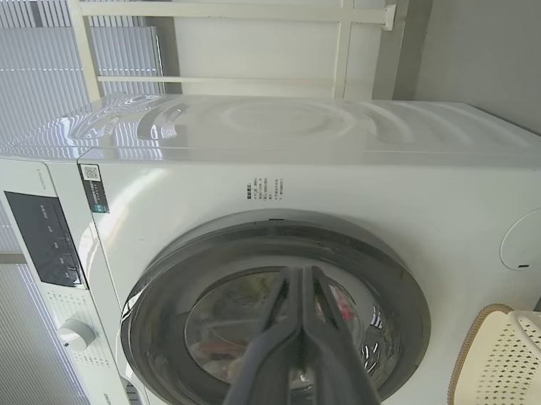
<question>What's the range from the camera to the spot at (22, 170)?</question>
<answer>44.0 centimeters</answer>
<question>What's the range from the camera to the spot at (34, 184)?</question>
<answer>44.6 centimeters</answer>
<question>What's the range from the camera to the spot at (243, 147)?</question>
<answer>44.9 centimeters</answer>
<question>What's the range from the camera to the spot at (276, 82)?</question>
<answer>105.7 centimeters</answer>
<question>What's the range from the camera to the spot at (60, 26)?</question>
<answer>103.5 centimeters</answer>
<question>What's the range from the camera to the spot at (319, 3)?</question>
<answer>98.1 centimeters</answer>
